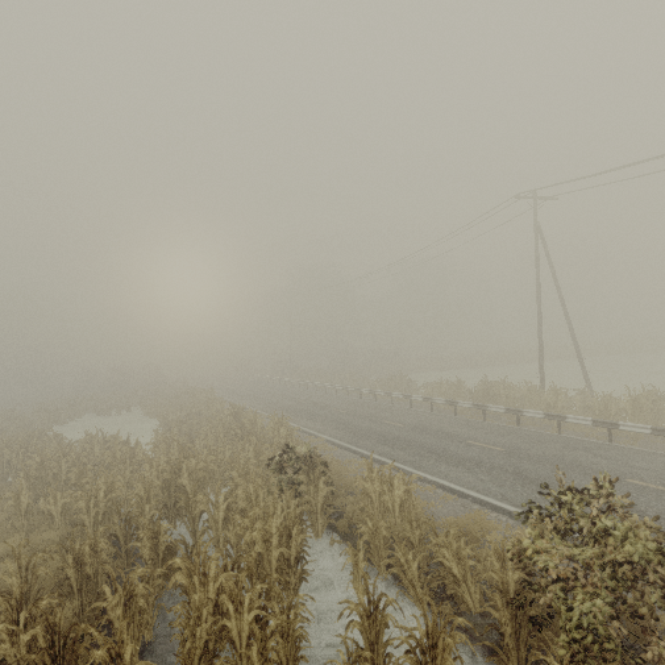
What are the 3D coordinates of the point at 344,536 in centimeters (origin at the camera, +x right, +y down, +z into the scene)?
(29, 528, 1049)

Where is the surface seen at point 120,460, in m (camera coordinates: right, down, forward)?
(-7.61, 4.62, 14.49)

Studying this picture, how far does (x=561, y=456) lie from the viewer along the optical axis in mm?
14200

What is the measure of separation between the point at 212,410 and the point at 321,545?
651 inches

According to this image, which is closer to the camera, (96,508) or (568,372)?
(96,508)

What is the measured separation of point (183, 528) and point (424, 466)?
8051 millimetres

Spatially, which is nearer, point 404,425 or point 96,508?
point 96,508

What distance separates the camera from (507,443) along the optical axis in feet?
53.3

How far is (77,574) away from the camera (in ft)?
24.8

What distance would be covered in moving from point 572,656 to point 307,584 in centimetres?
531

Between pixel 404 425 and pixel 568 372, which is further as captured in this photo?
pixel 568 372

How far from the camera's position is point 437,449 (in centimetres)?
1611

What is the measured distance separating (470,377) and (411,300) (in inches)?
867

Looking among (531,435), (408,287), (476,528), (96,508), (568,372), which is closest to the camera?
(476,528)

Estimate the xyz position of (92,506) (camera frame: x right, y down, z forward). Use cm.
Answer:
(-622, 454, 1037)

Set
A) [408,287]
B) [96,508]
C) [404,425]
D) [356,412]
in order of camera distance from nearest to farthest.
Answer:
[96,508]
[404,425]
[356,412]
[408,287]

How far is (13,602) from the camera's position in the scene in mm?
5391

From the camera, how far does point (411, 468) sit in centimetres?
1445

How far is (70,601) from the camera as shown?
728cm

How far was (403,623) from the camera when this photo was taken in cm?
732
